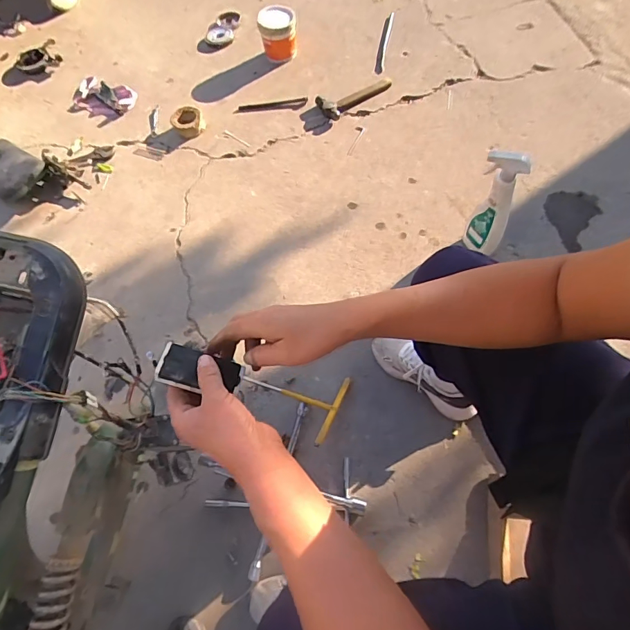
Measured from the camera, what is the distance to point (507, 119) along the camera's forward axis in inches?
47.94

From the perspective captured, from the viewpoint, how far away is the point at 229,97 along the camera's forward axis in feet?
4.526

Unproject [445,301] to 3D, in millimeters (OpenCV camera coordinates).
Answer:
(124, -13, 406)

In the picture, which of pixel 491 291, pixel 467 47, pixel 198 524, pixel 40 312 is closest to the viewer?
pixel 491 291

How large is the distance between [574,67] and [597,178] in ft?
1.511

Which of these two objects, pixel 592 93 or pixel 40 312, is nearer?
pixel 40 312

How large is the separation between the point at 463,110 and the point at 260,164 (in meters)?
0.631

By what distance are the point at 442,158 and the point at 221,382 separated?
102.2cm

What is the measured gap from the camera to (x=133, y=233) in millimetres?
1178

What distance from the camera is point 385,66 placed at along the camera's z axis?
1.393 m

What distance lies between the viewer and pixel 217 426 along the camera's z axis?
0.374 m

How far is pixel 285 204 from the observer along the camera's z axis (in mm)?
1200

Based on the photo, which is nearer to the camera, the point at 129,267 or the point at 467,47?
the point at 129,267

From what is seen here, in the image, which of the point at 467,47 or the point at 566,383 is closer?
the point at 566,383

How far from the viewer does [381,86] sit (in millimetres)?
1333

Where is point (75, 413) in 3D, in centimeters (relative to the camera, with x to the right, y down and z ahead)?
(-27.4, 11.3, 48.9)

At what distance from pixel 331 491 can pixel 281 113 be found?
110.8cm

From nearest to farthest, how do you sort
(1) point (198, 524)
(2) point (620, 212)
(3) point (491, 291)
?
(3) point (491, 291) < (1) point (198, 524) < (2) point (620, 212)

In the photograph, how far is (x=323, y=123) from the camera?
51.06 inches

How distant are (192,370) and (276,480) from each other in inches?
5.44

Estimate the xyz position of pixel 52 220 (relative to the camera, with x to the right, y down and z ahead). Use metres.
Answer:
(-0.755, -0.272, 1.228)

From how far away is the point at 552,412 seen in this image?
1.555 feet

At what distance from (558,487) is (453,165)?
92.9 cm
